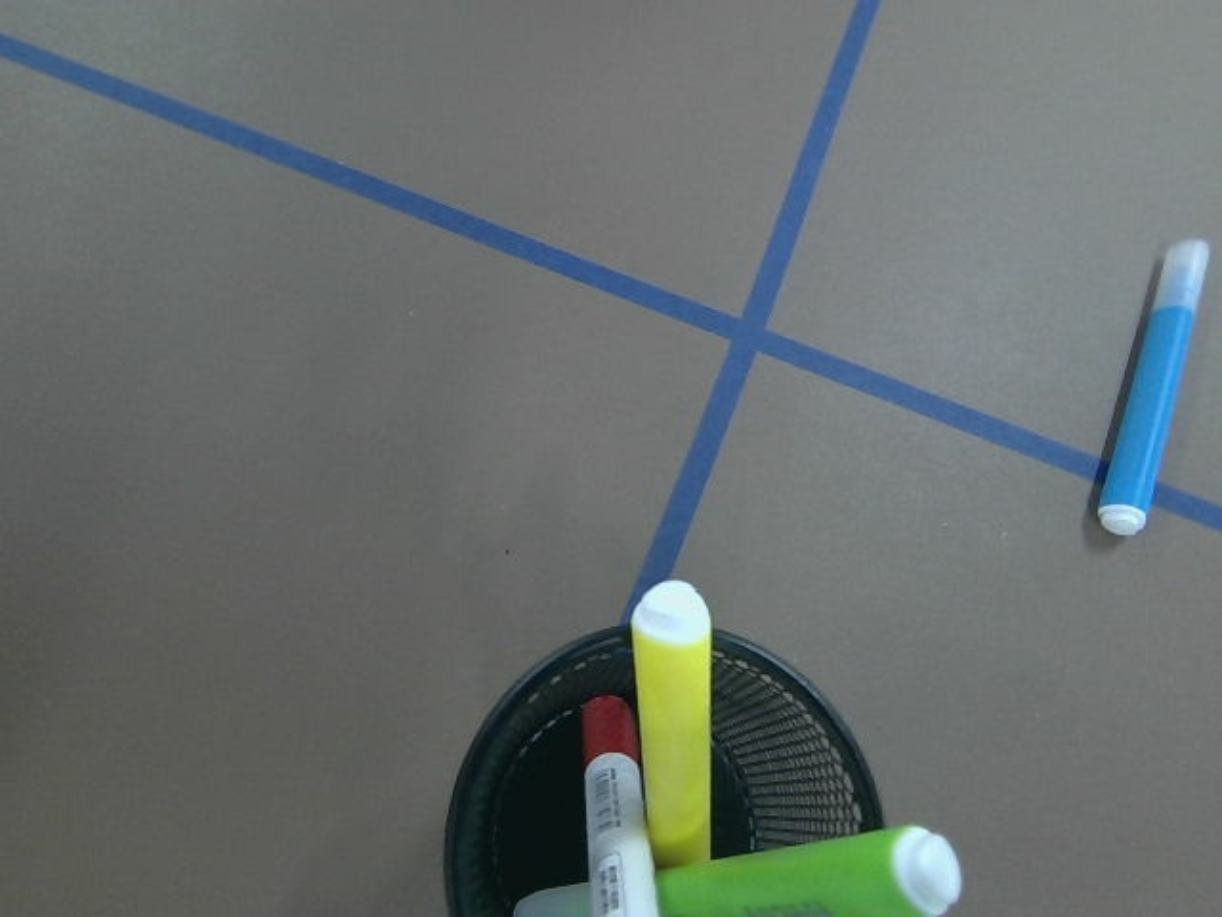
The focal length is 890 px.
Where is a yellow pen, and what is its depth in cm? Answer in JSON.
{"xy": [673, 629], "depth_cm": 17.2}
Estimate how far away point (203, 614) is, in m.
0.279
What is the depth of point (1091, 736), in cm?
29.0
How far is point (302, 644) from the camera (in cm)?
27.9
